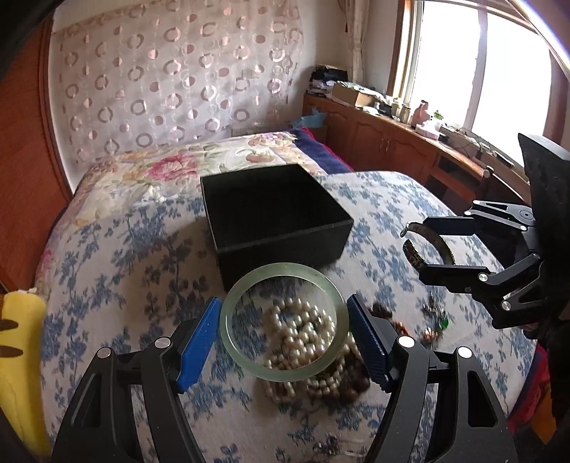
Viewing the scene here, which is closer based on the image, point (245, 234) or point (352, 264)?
point (352, 264)

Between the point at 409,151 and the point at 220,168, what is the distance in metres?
1.146

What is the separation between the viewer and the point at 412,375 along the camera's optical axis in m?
0.053

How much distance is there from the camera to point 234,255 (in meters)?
0.165

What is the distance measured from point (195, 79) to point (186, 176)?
1234 mm

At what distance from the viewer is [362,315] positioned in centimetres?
9.5

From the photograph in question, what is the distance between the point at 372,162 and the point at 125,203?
1573 millimetres

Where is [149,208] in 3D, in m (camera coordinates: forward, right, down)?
(0.274, -0.197, -0.050)

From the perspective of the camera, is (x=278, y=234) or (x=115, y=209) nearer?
(x=278, y=234)

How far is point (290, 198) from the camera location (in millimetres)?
290

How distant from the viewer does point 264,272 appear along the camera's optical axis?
135mm

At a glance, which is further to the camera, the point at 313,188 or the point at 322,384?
the point at 313,188

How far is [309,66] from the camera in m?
1.673

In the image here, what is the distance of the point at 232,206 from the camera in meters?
0.266

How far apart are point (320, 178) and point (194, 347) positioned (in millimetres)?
345

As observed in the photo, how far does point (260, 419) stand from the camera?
120mm

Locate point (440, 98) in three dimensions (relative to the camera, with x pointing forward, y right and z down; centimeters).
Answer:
(115.1, 126.5, -117.1)

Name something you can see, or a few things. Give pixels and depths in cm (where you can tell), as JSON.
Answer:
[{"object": "black box", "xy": [278, 210], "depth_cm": 29.1}, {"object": "jade bangle", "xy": [228, 313]}]
